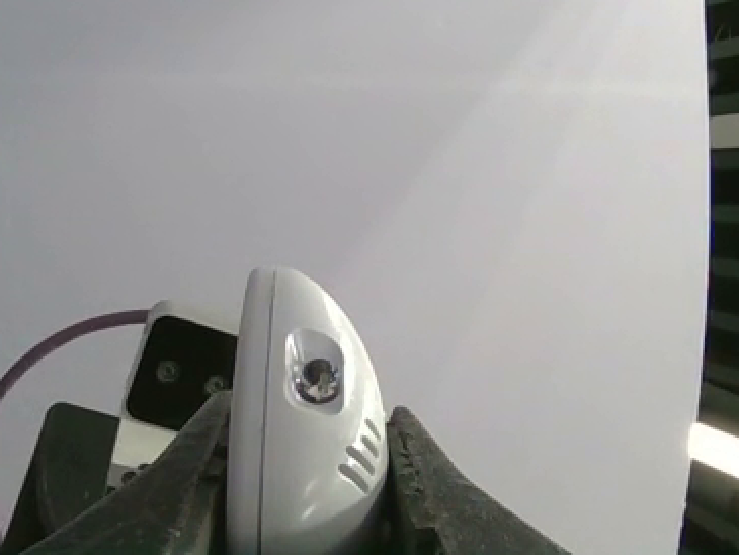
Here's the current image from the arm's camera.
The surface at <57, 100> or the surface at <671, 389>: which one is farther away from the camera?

The surface at <671, 389>.

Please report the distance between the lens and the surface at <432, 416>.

~32.7 inches.

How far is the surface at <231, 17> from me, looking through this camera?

~29.4 inches.

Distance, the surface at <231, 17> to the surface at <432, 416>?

~15.8 inches.

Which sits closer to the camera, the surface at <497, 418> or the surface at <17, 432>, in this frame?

The surface at <17, 432>.

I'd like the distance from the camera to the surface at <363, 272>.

~31.4 inches.

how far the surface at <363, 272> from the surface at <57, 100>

~11.8 inches.

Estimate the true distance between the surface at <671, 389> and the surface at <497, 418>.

~7.6 inches.

